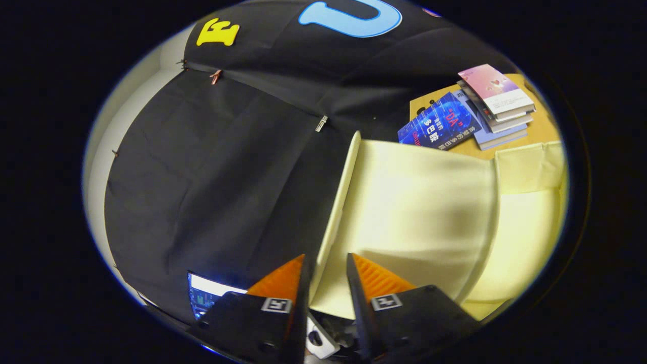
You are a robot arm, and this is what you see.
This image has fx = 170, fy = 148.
(1) Depth check: is the blue book near (439, 122) in front of the spot at (222, 203) from the camera's point of view?
Solution: Yes.
(2) Which is nearer to the camera, would you say: the spot at (265, 236) or the spot at (310, 166)?
Solution: The spot at (265, 236).
(3) Less than 30 cm between the lens and the spot at (236, 179)?
Solution: No.
(4) Need the farther of the spot at (455, 143) and the spot at (214, 248) from the camera.
Solution: The spot at (214, 248).
(5) More than 92 cm between the camera and the spot at (190, 224)?
Solution: No.
